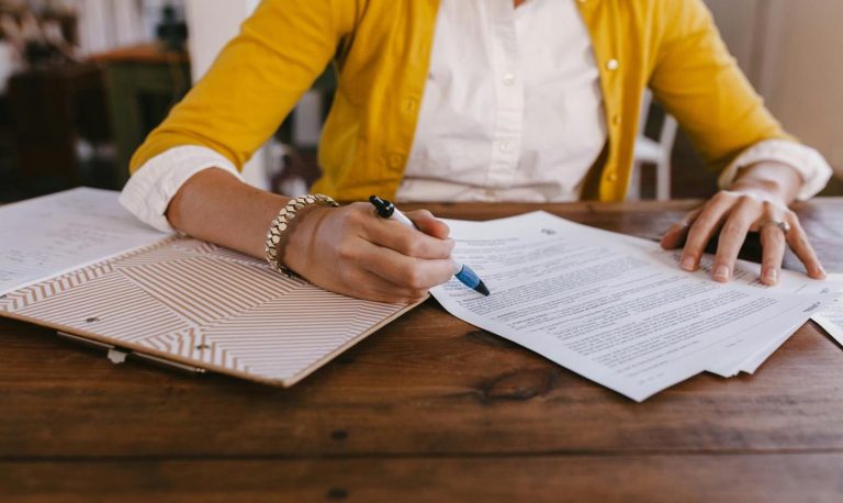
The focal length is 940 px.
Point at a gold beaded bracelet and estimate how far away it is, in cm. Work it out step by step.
Location: (284, 224)
Opposite edges: (267, 261), (311, 194)
Apparent size = √((311 − 267)² + (261 − 194)²) = 80 px
Physical size ≈ 6.4 cm
Depth = focal length × physical size ÷ apparent size = 940 × 6.4 ÷ 80 = 75.2 cm
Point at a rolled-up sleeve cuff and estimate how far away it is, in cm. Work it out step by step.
Location: (167, 181)
Opposite edges: (126, 209), (214, 151)
Apparent size = √((214 − 126)² + (209 − 151)²) = 105 px
Physical size ≈ 9.6 cm
Depth = focal length × physical size ÷ apparent size = 940 × 9.6 ÷ 105 = 85.9 cm
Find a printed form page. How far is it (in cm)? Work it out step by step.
Location: (616, 304)
Opposite edges: (435, 288), (784, 337)
Apparent size = √((784 − 435)² + (337 − 288)²) = 352 px
Physical size ≈ 26.8 cm
Depth = focal length × physical size ÷ apparent size = 940 × 26.8 ÷ 352 = 71.6 cm
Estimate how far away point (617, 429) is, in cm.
56.6
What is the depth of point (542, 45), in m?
1.069
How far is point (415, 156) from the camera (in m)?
1.077
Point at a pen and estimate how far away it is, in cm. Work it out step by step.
Location: (458, 267)
Opposite edges: (371, 196), (487, 293)
Apparent size = √((487 − 371)² + (293 − 196)²) = 151 px
Physical size ≈ 11.7 cm
Depth = focal length × physical size ÷ apparent size = 940 × 11.7 ÷ 151 = 72.8 cm
